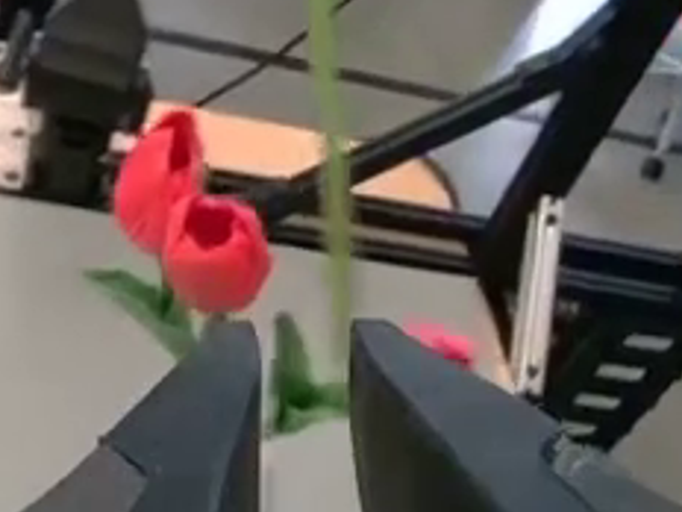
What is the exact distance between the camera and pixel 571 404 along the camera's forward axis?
0.938m

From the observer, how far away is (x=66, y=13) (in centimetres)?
61.6

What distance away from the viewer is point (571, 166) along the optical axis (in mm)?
746

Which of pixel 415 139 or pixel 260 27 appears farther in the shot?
pixel 260 27

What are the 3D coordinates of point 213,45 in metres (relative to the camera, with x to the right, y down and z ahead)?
(-0.342, -0.557, 2.485)

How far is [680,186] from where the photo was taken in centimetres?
288.1

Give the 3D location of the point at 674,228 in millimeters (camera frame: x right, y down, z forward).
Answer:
(888, -79, 2705)

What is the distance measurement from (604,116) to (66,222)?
40.1cm

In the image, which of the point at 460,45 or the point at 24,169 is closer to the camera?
the point at 24,169

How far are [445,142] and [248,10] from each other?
209.1 centimetres

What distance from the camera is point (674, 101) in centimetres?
300.8

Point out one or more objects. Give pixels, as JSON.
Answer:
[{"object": "thin green stem", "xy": [318, 1]}]

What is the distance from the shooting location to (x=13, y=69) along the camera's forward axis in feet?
2.500

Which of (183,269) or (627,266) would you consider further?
(627,266)

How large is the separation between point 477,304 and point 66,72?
37.3 centimetres

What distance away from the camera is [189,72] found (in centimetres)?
236.6

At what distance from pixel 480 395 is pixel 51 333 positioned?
1.856ft

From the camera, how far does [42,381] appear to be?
1.922 feet
